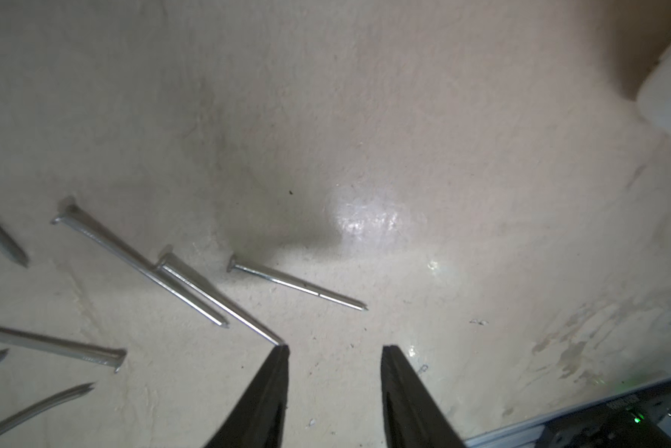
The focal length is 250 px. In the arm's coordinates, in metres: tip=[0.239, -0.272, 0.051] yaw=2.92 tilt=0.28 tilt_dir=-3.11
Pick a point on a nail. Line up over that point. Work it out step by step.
Nail: pixel (257, 270)
Where the gripper would land: (323, 296)
Gap right in the image ≈ -0.029 m
Gap up in the image ≈ 0.019 m
Image right, in the arm's axes = (cos(yaw), sin(yaw)) = (cos(2.92), sin(2.92)) = (-0.976, 0.220)
Image up, in the arm's axes = (-sin(yaw), cos(yaw)) = (-0.220, -0.976)
Move = gap right × image right + gap up × image up = -0.029 × (-0.976, 0.220) + 0.019 × (-0.220, -0.976) = (0.024, -0.025) m
Goal = tip + move = (0.239, -0.272) + (0.024, -0.025) = (0.263, -0.297) m
Length of the move = √(0.024² + (-0.025)²) = 0.035 m
Lined up already (within 0.02 m)? 0.035 ≥ 0.02, so no
